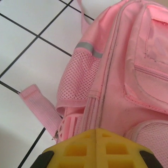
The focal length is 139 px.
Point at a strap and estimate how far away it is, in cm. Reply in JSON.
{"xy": [39, 106], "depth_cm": 20.4}
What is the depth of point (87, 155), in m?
0.060
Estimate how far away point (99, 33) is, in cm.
19.8
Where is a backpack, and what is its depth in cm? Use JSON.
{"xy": [156, 70], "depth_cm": 14.6}
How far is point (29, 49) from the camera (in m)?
0.233
